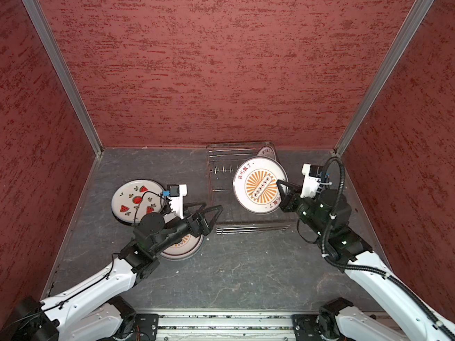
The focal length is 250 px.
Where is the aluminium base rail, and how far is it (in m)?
(173, 329), 0.763 m
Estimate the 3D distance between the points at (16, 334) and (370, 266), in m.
0.654
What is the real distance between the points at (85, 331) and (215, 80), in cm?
88.1
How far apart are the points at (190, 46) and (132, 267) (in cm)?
74.3
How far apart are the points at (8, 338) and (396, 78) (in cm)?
130.0
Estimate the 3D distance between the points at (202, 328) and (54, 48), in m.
1.057
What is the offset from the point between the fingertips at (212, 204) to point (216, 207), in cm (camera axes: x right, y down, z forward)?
1.0, 0.1, -5.3
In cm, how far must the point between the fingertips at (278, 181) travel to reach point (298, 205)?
11.5
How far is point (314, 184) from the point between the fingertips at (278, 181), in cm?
12.5
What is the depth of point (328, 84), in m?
1.014
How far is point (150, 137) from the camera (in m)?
1.230
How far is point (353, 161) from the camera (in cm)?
118.9
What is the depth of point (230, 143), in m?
1.230
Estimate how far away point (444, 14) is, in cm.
73.6
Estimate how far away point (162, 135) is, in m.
1.217
